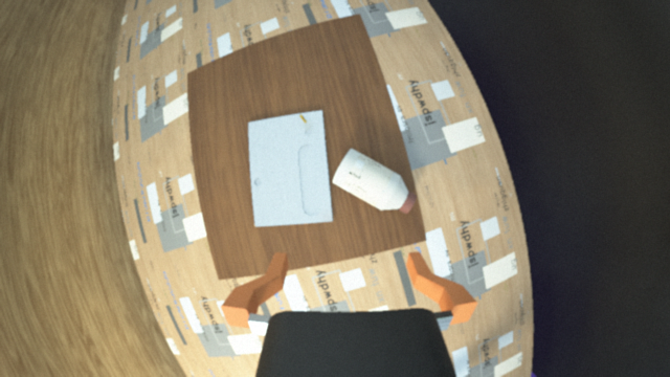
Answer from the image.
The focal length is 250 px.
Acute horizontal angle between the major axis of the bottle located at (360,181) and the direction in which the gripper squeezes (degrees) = 29
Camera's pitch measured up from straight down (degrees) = 6
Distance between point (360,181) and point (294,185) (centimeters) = 10.9
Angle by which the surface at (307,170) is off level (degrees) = 0
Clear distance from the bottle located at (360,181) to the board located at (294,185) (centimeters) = 1.1
